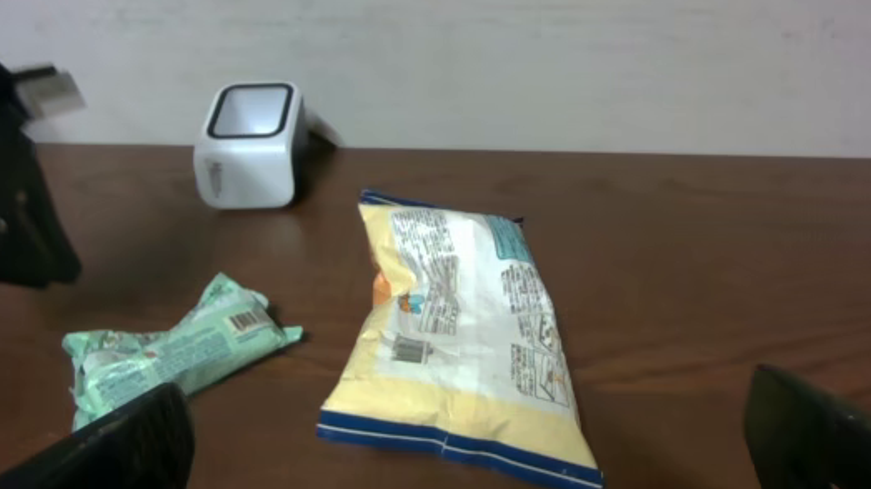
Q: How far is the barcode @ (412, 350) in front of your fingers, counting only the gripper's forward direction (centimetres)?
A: 14.5 centimetres.
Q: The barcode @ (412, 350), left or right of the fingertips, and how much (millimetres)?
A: 23 millimetres left.
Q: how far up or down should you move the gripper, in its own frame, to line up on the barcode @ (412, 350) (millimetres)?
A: 94 millimetres down.
